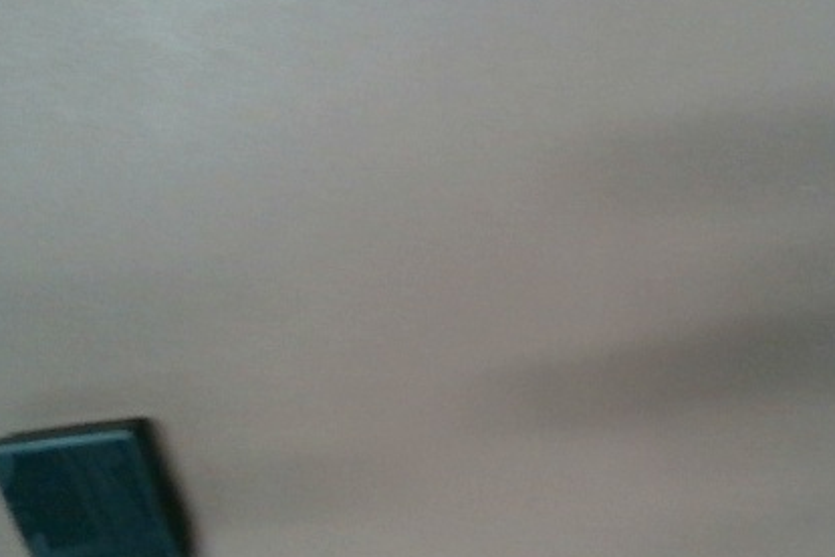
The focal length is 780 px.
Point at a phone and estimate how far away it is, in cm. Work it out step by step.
Position in the image: (85, 505)
Endpoints: (20, 538), (173, 473)
Span in pixels = sqrt((173 - 20)**2 + (538 - 473)**2) = 166 px
Physical span ~ 7.8 cm
Depth = focal length * physical span / span in pixels = 780 * 7.8 / 166 = 36.7 cm
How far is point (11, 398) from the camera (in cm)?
35.9
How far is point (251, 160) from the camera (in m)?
0.315
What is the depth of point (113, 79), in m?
0.305
